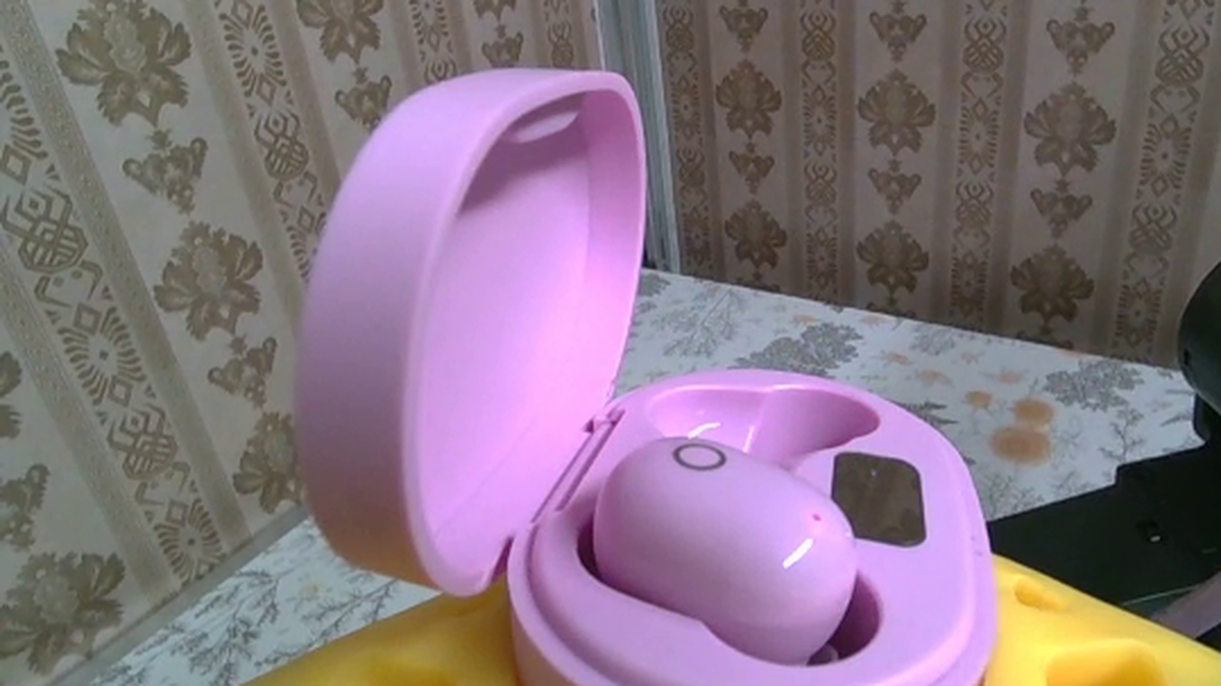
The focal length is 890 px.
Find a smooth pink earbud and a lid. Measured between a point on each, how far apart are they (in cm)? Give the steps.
Smooth pink earbud: at (707, 533), depth: about 6.1 cm
Lid: at (476, 268), depth: about 7.9 cm
Difference across the image: about 2.8 cm
Depth difference = 7.9 - 6.1 = 1.8 cm
Straight-line distance = sqrt(difference across the image^2 + depth difference^2) = sqrt(2.8^2 + 1.8^2) = 3.3 cm
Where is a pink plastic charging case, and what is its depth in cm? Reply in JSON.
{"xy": [465, 426], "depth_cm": 7.8}
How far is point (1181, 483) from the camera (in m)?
0.23
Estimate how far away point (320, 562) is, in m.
0.54
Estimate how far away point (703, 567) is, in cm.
6.0
